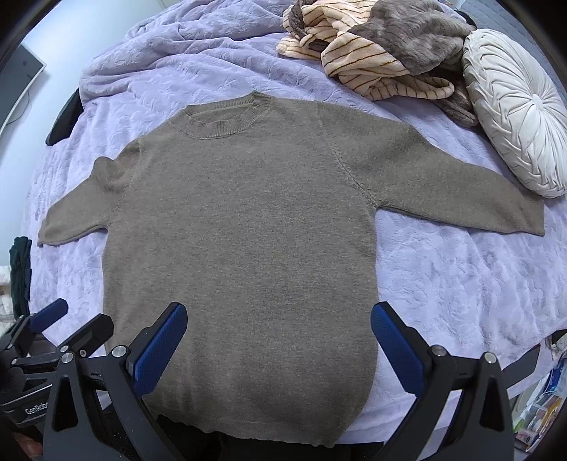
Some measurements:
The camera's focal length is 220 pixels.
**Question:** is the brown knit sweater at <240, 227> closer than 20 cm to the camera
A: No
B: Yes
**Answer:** A

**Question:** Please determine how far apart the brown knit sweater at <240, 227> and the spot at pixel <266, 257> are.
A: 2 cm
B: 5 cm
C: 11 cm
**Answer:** B

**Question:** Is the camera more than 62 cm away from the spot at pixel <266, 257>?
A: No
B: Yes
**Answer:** A

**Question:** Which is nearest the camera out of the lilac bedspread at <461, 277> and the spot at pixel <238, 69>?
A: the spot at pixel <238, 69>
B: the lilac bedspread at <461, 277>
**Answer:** B

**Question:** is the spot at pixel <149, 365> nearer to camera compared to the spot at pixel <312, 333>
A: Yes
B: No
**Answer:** A

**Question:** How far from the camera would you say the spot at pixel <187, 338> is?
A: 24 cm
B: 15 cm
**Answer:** A

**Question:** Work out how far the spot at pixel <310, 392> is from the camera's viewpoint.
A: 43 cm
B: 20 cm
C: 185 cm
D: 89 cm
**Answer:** B

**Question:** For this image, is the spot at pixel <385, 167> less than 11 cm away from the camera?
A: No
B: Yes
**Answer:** A

